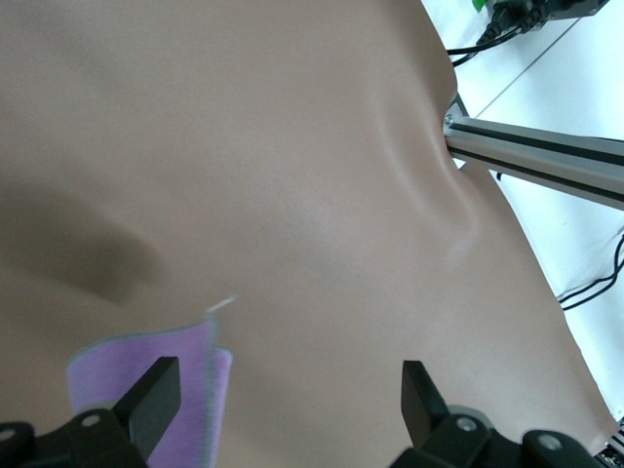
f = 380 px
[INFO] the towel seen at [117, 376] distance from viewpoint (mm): 228
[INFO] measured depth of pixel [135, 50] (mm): 322
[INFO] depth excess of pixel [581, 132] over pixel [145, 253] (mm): 184
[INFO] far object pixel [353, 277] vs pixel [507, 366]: pixel [507, 366]
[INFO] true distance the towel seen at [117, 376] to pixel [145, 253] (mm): 186
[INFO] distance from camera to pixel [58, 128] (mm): 323
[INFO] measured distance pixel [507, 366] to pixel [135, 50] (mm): 787
